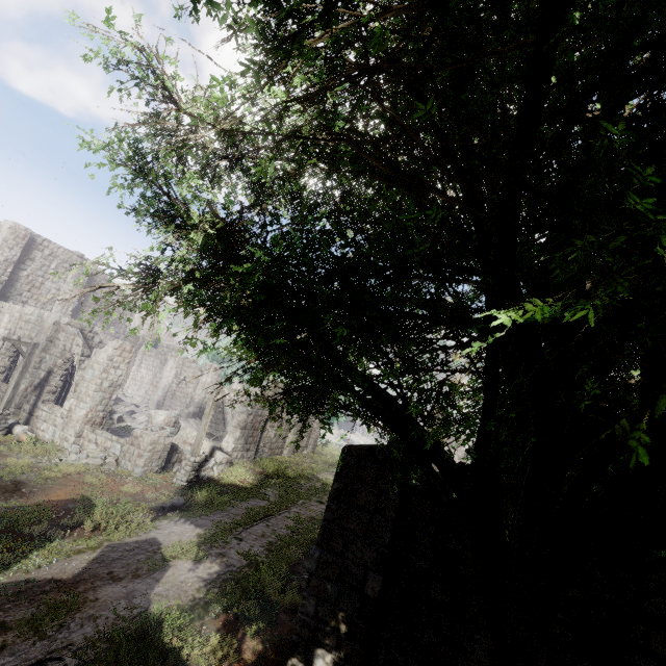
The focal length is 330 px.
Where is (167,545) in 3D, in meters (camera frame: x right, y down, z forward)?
(-4.89, 6.27, 9.80)

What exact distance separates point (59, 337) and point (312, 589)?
21085 mm

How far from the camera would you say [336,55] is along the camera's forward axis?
2.39 metres

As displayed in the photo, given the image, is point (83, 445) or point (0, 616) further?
point (83, 445)

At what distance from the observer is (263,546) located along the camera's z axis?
37.0 ft

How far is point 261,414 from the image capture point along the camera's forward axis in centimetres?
2369

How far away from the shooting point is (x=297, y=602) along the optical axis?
8789 mm

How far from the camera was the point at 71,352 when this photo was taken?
18.9 meters

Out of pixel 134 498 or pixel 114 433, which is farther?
pixel 114 433

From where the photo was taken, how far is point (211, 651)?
6684mm

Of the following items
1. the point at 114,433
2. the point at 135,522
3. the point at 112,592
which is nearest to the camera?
the point at 112,592

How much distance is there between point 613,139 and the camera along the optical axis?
1.14m

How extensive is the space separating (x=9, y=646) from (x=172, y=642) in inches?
102

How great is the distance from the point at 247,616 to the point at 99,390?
14.2 metres

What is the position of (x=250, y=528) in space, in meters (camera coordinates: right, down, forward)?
(-3.12, 7.36, 12.56)

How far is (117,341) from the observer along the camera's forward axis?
58.0 ft

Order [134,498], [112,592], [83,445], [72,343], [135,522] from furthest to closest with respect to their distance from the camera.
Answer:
1. [72,343]
2. [83,445]
3. [134,498]
4. [135,522]
5. [112,592]

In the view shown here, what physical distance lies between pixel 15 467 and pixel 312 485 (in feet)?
45.8

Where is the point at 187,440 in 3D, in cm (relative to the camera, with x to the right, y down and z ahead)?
(-911, 676, 2091)

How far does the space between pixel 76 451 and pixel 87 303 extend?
2064 centimetres

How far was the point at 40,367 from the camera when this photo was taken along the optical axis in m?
19.3

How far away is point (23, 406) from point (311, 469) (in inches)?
714

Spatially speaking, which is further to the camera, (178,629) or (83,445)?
(83,445)
